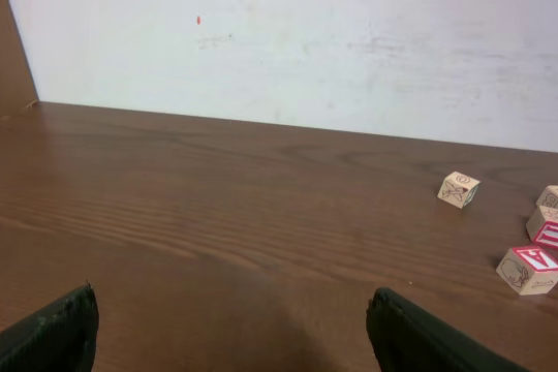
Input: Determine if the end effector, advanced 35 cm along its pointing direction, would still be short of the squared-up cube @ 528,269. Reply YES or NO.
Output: NO.
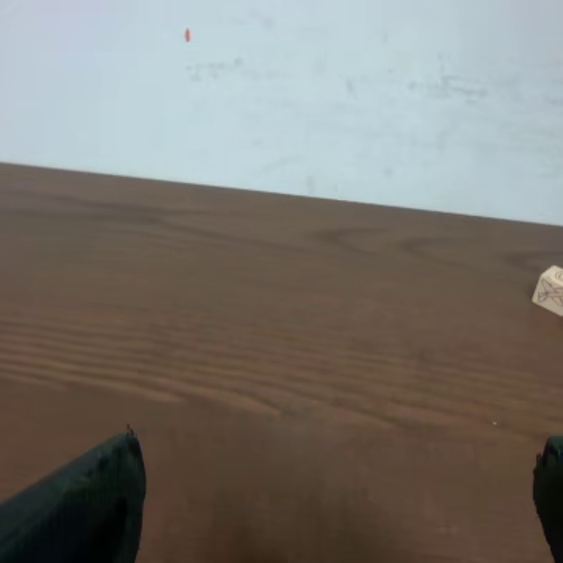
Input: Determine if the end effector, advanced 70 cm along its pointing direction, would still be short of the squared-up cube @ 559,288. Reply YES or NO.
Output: NO.
